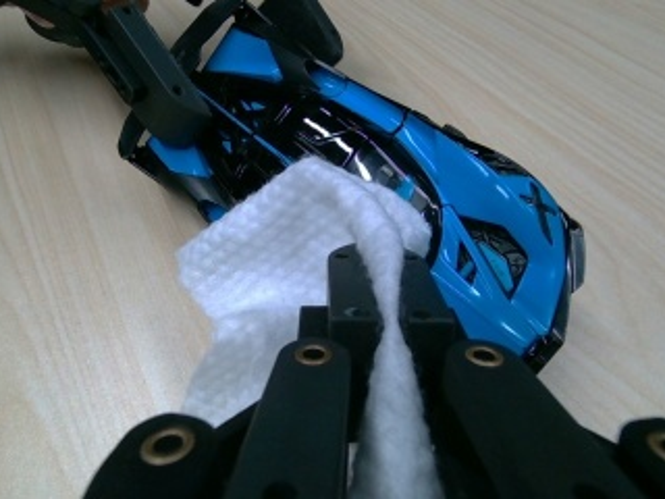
Query: If I drew a straight line from the white wipe at pixel (289, 258) to the spot at (427, 177), how long would it be? I need it in centimetres. Tell me briefly.
Result: About 4.7 cm.
Query: Estimate the distance that separates the spot at (200, 227) and the spot at (117, 360). I need it in centimetres. Tell me briefly.
Result: About 5.5 cm apart.
Query: From the camera, how far is the spot at (167, 129)? I need it in centimetres. Tell me briefly.
Result: 14.6 cm.
Query: So how far is the spot at (641, 38) from the spot at (167, 129)? I need it in centimetres. Tell me briefly.
Result: 24.6 cm or so.
Query: the depth at the spot at (641, 38)? I need it in centimetres. Tell me briefly.
Result: It's roughly 23.9 cm from the lens.
